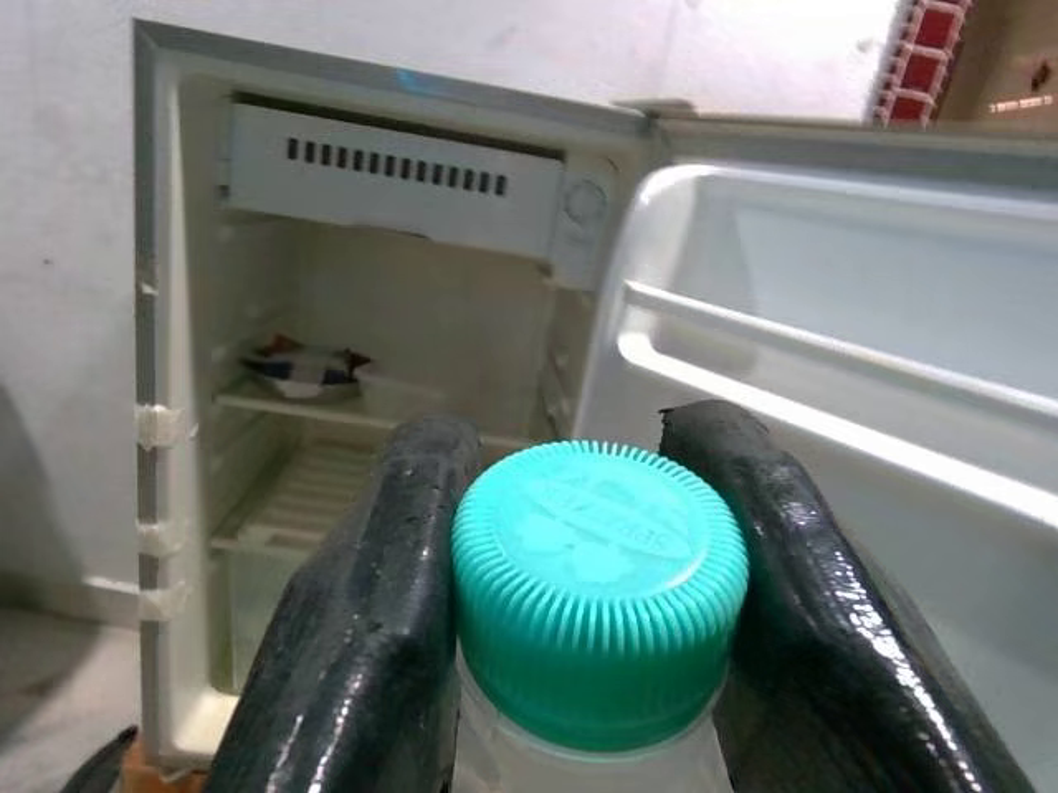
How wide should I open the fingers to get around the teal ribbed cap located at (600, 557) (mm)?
28 mm.
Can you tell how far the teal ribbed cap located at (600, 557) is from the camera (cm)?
6.5 cm.
